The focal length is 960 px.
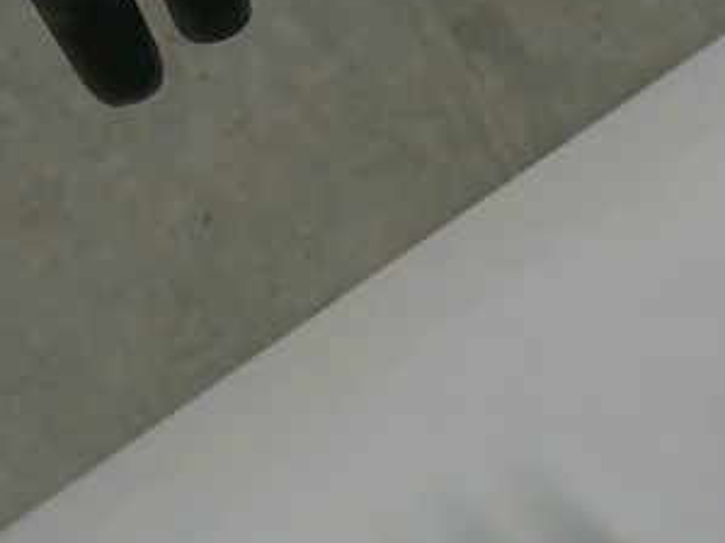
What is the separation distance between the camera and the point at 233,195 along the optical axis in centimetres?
68.1

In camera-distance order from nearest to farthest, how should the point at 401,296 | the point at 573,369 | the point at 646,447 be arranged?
the point at 646,447, the point at 573,369, the point at 401,296

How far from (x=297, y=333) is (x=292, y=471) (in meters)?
0.211

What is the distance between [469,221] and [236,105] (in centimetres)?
18.2

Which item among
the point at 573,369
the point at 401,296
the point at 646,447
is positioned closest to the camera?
the point at 646,447

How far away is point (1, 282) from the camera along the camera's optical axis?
2.165ft

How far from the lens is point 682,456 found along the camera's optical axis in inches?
12.55

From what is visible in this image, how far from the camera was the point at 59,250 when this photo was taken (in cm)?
66.4

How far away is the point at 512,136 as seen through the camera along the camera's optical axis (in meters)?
0.718

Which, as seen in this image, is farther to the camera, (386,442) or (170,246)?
(170,246)

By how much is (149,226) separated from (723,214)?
38.7 cm

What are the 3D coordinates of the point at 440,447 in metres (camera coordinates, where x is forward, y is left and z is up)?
(0.427, -0.036, -0.080)

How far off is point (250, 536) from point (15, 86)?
346mm

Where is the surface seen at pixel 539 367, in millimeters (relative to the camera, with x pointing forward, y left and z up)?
(439, -83, -45)

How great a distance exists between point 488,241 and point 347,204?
11.8 centimetres

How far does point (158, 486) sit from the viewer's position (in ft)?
1.920

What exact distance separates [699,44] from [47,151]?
0.488 m

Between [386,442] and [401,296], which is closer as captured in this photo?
[386,442]

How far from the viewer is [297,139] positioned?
2.243 feet

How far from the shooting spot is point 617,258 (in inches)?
19.47

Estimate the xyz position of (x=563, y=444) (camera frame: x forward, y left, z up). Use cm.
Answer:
(36.9, -8.0, -6.9)

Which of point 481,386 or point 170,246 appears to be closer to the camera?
point 481,386

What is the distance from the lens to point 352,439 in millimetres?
487
